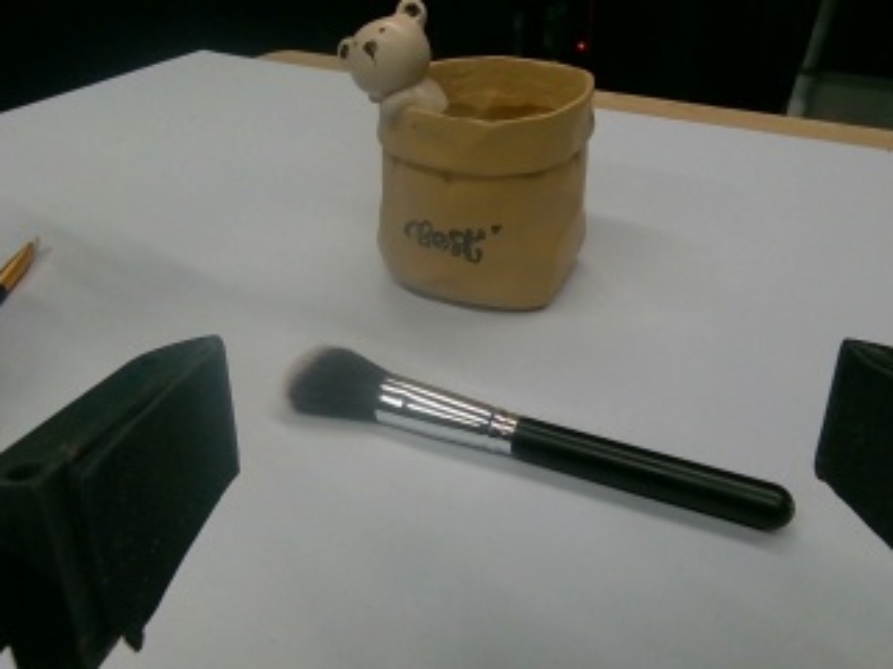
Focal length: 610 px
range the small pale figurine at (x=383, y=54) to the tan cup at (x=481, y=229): 64 millimetres
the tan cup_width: 71 millimetres
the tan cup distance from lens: 212 millimetres
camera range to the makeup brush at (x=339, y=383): 193 millimetres
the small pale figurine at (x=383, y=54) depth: 190 millimetres
